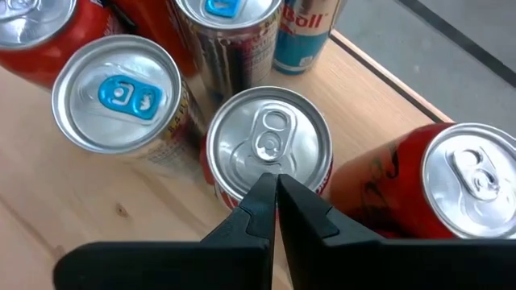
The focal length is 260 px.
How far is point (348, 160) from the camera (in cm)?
24.0
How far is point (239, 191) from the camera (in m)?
0.109
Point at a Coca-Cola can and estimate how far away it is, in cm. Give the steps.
Location: (268, 131)
Edges: (205, 154), (329, 133)
Apparent size = sqrt((329 - 205)**2 + (154 - 133)**2) = 126 px
True size ~ 5.6 cm
Depth = focal length * true size / apparent size = 260 * 5.6 / 126 = 11.6 cm
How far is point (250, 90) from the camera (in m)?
0.118
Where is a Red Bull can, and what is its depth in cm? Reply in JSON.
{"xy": [310, 15], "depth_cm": 17.3}
